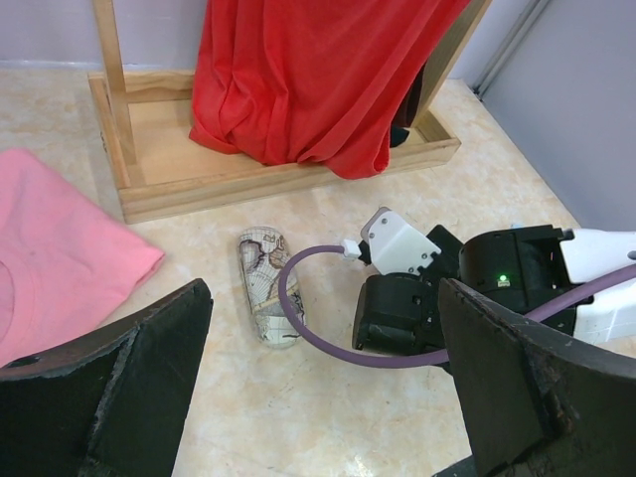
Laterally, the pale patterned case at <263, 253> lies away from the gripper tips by 7.5 centimetres to the left.
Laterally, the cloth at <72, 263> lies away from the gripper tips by 27.4 centimetres to the left.
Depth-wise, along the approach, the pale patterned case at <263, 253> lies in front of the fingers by 21.0 centimetres.
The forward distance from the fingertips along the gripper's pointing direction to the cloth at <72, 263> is 16.3 centimetres.
